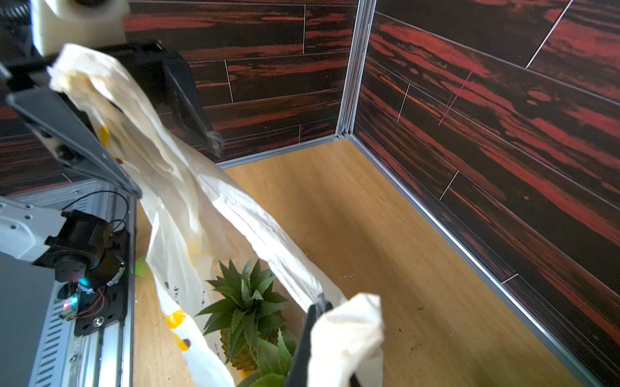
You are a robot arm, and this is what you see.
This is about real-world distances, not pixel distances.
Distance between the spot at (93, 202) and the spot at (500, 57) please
About 38.2 inches.
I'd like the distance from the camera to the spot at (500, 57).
About 15.7 inches.
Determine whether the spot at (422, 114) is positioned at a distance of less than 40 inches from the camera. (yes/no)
Yes.
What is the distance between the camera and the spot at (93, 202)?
About 22.2 inches.
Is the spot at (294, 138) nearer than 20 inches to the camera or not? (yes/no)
No.
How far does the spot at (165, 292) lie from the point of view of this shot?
About 7.1 inches.
